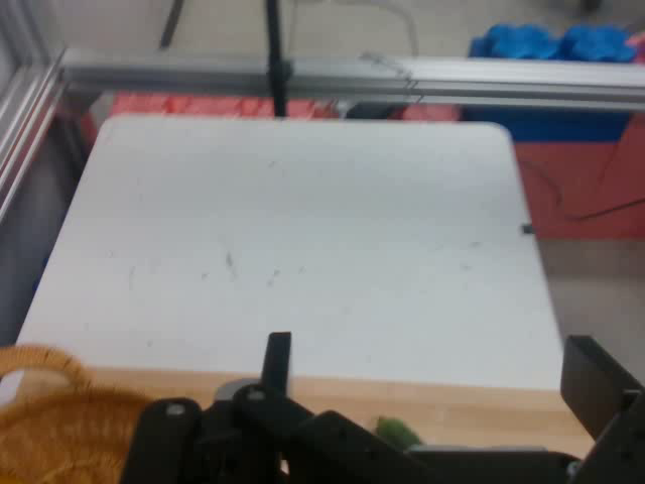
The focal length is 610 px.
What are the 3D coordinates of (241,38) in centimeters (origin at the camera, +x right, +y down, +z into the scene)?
(-33.4, -82.8, 250.5)

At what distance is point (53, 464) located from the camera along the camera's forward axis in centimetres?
51.5

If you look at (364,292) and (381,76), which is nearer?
(364,292)

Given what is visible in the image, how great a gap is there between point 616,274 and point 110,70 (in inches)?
59.44

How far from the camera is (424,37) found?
259.3cm

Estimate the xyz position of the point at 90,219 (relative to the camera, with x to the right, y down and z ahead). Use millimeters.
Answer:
(-272, -26, 716)

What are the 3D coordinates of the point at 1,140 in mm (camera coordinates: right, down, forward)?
(-377, -118, 721)

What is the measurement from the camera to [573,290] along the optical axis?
1.753m

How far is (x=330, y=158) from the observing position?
786mm

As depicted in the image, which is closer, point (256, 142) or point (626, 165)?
point (256, 142)

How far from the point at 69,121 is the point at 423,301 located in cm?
60.1

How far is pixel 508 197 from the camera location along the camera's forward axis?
74.7 cm

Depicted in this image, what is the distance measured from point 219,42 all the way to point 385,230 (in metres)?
2.007

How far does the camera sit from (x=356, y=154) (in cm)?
79.2

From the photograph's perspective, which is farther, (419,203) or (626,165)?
(626,165)

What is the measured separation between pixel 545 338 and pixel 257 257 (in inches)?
12.61

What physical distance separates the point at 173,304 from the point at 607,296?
1.460 meters

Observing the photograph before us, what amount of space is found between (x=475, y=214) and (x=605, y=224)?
1203mm

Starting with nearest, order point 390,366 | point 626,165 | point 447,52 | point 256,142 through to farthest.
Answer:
point 390,366 → point 256,142 → point 626,165 → point 447,52

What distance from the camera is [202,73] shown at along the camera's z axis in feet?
2.919

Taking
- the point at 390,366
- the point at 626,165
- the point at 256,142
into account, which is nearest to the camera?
the point at 390,366

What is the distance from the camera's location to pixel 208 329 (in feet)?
2.072

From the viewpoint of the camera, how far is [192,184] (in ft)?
2.475
